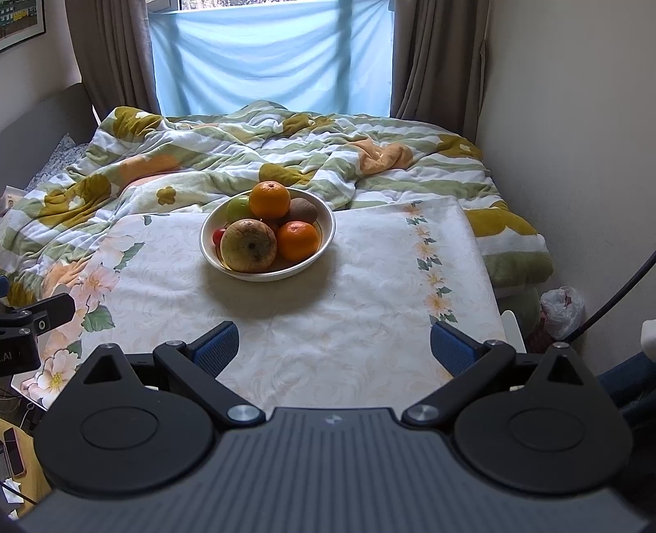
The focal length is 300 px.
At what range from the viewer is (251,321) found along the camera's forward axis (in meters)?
0.346

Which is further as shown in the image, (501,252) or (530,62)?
(530,62)

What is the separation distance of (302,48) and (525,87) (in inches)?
40.96

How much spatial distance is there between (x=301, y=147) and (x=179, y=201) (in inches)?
18.63

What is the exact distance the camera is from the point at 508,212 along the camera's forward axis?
63.6cm

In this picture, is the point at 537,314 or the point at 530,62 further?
the point at 530,62

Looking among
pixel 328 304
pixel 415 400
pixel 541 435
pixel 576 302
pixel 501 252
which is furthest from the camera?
pixel 576 302

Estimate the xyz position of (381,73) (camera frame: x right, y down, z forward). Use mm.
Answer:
(252, -915, 1362)

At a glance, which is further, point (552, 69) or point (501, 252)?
point (552, 69)

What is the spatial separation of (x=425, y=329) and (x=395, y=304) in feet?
0.163

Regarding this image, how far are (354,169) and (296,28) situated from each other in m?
0.930

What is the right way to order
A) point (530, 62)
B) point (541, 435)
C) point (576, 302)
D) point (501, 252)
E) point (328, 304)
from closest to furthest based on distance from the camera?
point (541, 435)
point (328, 304)
point (501, 252)
point (576, 302)
point (530, 62)

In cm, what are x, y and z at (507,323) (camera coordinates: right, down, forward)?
(20.9, 8.4, 31.5)

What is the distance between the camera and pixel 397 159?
960 millimetres

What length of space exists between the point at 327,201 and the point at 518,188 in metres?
0.743

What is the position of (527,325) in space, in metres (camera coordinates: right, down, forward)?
(0.493, 0.184, 0.644)

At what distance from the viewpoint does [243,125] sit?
1.162 meters

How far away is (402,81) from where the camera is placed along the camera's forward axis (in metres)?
1.264

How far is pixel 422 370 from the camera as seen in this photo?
30.3cm

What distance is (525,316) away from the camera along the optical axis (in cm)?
63.1

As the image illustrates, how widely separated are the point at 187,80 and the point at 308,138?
0.893 meters

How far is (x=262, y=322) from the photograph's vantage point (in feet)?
1.135

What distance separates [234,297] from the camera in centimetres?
36.9
